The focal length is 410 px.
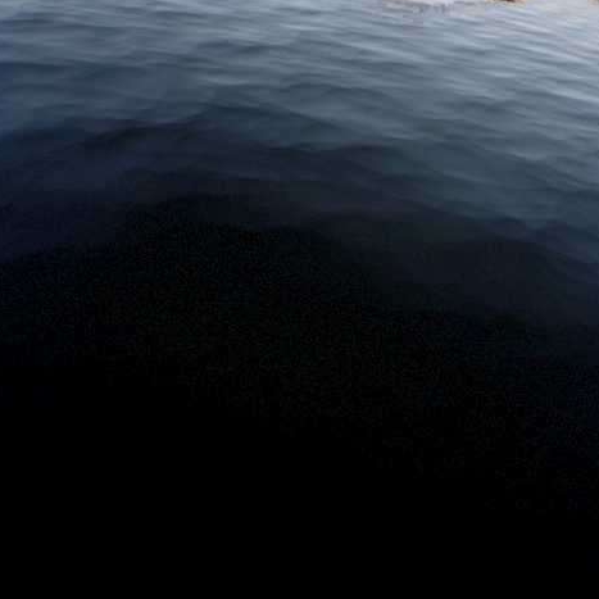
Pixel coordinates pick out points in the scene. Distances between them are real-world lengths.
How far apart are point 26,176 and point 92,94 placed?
9.28m

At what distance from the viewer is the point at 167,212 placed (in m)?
16.3

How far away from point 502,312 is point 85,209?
15629mm

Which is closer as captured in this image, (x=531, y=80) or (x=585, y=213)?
(x=585, y=213)

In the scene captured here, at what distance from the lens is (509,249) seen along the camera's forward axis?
686 inches

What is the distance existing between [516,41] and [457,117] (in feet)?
126

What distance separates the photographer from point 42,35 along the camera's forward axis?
29977mm

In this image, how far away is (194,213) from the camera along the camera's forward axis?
54.1 ft

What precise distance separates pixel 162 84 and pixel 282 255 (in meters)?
17.7

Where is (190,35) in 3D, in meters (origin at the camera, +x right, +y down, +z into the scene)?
(-8.71, -21.30, 35.21)

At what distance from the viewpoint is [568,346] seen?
13.4 metres

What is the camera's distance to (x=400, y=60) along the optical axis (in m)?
38.9

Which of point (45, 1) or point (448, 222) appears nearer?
point (448, 222)

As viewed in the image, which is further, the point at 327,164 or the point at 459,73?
the point at 459,73

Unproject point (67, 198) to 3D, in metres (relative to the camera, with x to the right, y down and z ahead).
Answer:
(-8.68, -3.76, 16.20)

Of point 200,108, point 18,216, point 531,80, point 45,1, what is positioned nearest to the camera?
point 18,216

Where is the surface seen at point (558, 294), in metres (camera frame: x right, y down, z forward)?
(10.12, -0.18, 15.52)

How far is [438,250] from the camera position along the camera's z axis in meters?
16.7

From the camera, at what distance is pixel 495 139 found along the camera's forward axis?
2727cm

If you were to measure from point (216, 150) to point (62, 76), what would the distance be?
11696 mm

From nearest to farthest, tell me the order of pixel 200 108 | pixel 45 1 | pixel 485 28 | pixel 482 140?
pixel 200 108 → pixel 482 140 → pixel 45 1 → pixel 485 28

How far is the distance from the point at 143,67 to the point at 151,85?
324cm

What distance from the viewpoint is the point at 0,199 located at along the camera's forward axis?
51.3 ft
